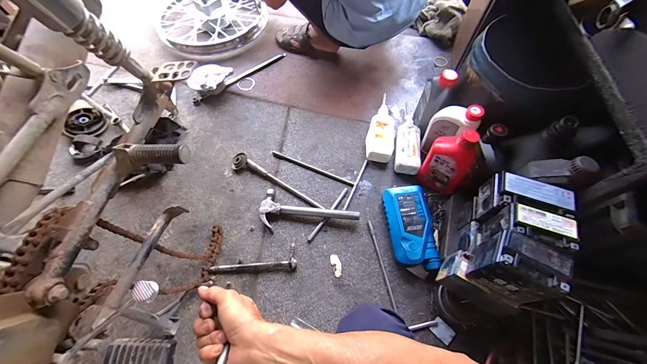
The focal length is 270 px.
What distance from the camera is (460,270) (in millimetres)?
574

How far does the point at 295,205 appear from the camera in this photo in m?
0.82

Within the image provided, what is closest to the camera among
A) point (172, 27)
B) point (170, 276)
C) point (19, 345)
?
point (19, 345)

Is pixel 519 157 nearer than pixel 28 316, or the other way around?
pixel 28 316

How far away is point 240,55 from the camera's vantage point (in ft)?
3.71

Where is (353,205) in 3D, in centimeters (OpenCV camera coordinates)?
(8.9, 7.1, 81.8)

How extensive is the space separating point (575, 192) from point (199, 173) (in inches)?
38.18

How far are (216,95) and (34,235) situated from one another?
75.2cm

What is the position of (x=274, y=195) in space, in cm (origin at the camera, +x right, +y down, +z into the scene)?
(-14.5, 4.0, 81.1)

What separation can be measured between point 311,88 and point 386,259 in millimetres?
686

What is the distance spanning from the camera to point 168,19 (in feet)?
3.97

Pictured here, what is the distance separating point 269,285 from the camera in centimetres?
71.5

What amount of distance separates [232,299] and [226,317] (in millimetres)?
22

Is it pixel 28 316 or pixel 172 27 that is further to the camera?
pixel 172 27

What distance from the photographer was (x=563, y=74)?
65.5 centimetres

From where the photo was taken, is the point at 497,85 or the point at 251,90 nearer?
the point at 497,85

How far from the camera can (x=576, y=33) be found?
616 millimetres

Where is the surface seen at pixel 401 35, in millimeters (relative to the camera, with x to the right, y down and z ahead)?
(350, -657, 1218)

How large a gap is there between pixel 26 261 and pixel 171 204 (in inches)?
17.65

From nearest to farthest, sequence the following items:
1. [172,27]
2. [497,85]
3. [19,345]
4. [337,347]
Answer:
[337,347] → [19,345] → [497,85] → [172,27]

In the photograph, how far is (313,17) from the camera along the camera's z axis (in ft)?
2.95

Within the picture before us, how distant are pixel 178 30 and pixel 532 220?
1.41m

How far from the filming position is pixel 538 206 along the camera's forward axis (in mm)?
560
